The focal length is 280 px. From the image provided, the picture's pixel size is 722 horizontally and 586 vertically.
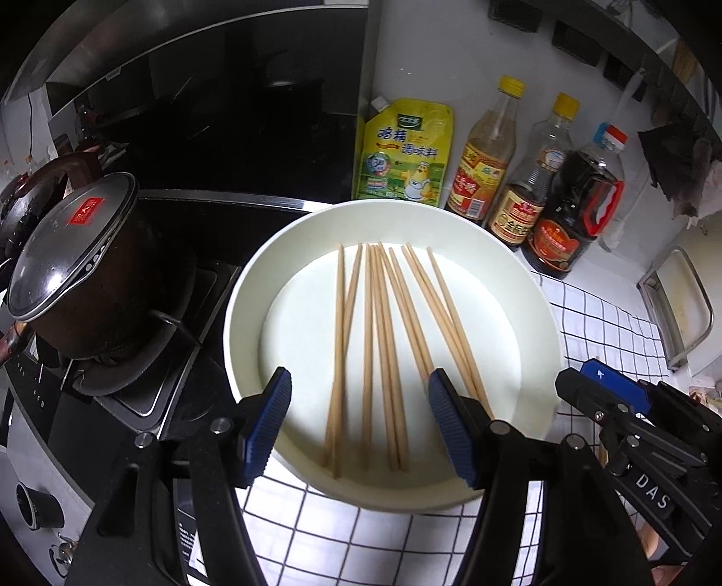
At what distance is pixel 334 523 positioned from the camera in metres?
0.175

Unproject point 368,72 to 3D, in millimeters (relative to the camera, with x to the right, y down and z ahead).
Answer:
(10, -282, 251)

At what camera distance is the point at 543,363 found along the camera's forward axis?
0.215m

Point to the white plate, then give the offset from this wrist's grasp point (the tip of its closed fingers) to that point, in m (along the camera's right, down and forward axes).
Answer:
[253,288], offset (-0.093, -0.047, 0.098)

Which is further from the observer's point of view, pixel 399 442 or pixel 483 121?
pixel 483 121

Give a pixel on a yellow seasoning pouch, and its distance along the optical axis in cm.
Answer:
(406, 153), 35.4 cm

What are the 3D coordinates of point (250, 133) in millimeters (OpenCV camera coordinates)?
(-152, -235, 309)

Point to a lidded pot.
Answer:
(81, 271)

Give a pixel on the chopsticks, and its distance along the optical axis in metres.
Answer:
(378, 342), 0.250 metres

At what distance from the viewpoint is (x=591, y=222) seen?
273mm

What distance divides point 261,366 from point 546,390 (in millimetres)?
252

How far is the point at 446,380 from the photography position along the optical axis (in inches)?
4.13

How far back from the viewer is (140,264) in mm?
193

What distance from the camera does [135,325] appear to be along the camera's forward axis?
0.649ft

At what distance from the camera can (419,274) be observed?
298 mm

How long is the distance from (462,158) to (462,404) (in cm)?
33.6

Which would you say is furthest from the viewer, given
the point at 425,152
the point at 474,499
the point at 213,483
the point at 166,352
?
the point at 425,152

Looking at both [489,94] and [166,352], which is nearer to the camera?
[166,352]

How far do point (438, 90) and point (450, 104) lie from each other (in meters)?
0.026

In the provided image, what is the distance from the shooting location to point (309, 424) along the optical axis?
0.671ft

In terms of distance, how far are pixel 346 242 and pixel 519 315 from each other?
0.208 metres
